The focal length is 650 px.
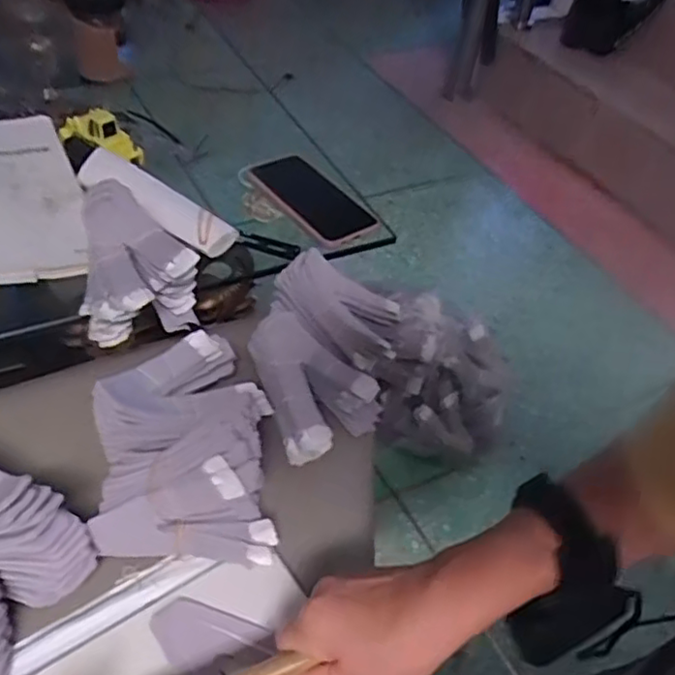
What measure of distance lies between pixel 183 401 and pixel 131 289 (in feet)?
0.33

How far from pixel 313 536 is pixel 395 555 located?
1.393 ft

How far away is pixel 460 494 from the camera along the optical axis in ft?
3.28

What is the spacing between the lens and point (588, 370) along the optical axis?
1.35 metres

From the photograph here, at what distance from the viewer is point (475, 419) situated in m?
1.04

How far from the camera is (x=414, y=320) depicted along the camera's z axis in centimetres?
98.2

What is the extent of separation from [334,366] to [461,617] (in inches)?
10.95

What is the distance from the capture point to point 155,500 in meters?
0.46

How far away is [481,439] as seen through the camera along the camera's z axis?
3.434ft

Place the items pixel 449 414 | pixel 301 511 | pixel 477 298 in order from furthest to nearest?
pixel 477 298 → pixel 449 414 → pixel 301 511

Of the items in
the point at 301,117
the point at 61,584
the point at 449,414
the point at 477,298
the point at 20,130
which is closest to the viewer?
the point at 61,584

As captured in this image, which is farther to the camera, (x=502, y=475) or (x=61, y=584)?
(x=502, y=475)

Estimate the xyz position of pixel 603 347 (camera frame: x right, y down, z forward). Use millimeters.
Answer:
(578, 21, 1417)

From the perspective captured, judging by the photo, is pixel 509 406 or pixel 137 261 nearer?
pixel 137 261

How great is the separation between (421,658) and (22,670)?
10.66 inches

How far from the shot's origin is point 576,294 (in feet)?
5.07

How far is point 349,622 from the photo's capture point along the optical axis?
1.181 ft

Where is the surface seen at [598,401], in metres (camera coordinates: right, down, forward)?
(0.510, 0.125, 1.277)

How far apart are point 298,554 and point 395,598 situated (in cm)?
15.3

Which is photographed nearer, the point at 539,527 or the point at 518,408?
the point at 539,527

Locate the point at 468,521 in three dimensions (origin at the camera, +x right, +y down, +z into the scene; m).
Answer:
(0.194, 0.273, 0.961)

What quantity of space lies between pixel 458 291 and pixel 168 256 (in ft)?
3.23

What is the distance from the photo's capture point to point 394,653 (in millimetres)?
352
